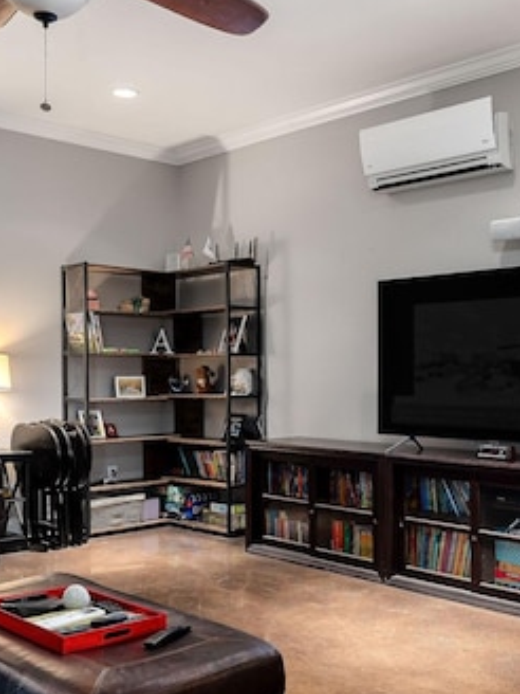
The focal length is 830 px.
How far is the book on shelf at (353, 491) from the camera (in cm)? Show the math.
Edge pixels: (329, 489), (373, 489)
True size ≈ 24.1 cm
Size in pixels = 373 - 329 = 44 px
Depth = focal length · true size / size in pixels = 830 · 24.1 / 44 = 454.6 cm
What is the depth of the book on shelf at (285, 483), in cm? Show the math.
Edge pixels: (267, 481), (309, 481)
True size ≈ 24.3 cm
Size in pixels = 309 - 267 = 42 px
Depth = focal length · true size / size in pixels = 830 · 24.3 / 42 = 480.2 cm
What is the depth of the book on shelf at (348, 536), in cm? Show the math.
Edge pixels: (329, 539), (373, 539)
True size ≈ 24.3 cm
Size in pixels = 373 - 329 = 44 px
Depth = focal length · true size / size in pixels = 830 · 24.3 / 44 = 458.4 cm
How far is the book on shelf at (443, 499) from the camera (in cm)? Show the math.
Edge pixels: (418, 499), (470, 499)
True size ≈ 26.2 cm
Size in pixels = 470 - 418 = 52 px
Depth = focal length · true size / size in pixels = 830 · 26.2 / 52 = 418.2 cm
